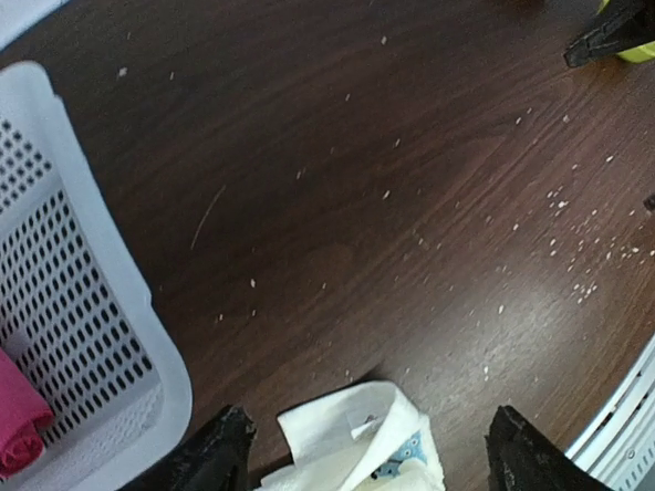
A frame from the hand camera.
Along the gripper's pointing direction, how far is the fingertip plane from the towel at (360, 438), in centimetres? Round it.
8 centimetres.
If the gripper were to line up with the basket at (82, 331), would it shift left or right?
Left.
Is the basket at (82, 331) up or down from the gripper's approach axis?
Down.
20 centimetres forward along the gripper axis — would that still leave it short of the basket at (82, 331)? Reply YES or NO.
NO.
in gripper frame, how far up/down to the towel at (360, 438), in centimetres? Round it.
13 centimetres down.
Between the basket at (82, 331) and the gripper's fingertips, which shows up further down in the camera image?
The gripper's fingertips.
